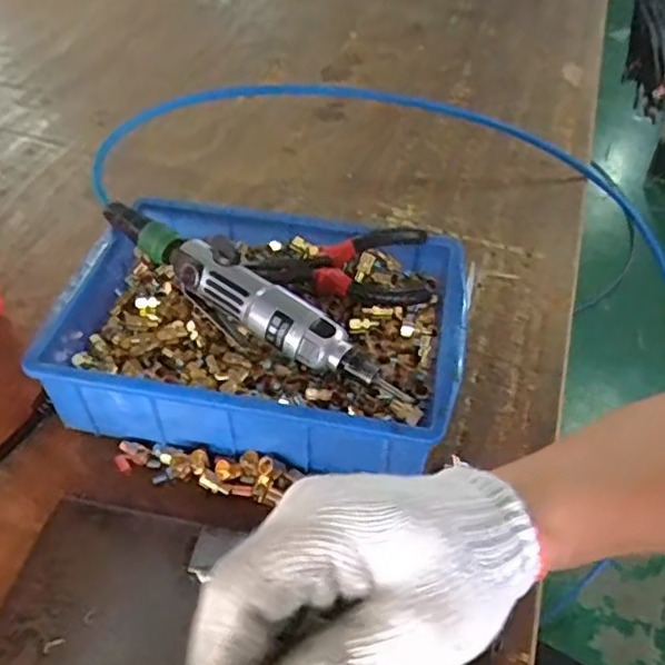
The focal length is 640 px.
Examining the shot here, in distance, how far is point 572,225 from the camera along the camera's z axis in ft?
2.276

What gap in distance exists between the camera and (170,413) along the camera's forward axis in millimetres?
442

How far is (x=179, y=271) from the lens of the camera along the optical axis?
0.473 metres

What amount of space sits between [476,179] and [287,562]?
62.5cm

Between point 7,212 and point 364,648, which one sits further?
point 7,212

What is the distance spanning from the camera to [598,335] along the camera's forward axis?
154.9 centimetres

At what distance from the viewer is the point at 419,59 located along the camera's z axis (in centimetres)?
94.9

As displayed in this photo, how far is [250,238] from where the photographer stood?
0.562m

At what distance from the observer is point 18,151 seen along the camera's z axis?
0.759m

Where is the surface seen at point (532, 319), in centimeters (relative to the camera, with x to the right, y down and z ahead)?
(18.4, -1.2, 58.9)

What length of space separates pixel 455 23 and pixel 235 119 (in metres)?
0.462

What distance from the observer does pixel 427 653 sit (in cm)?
21.6

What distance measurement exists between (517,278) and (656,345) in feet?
3.645

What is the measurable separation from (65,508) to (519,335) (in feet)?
1.304

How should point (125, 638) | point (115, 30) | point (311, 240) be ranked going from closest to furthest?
point (125, 638)
point (311, 240)
point (115, 30)

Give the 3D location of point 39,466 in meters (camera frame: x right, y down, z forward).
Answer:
(-0.217, 0.099, 0.473)

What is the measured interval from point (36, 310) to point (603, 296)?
127.1cm

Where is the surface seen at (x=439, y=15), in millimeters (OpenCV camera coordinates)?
(181, -536, 1079)

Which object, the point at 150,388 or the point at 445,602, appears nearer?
the point at 445,602

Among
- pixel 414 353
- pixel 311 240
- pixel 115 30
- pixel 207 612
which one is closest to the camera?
pixel 207 612

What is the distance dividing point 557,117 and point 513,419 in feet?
1.647

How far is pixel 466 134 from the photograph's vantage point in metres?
0.777

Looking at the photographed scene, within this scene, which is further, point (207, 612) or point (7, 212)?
point (7, 212)
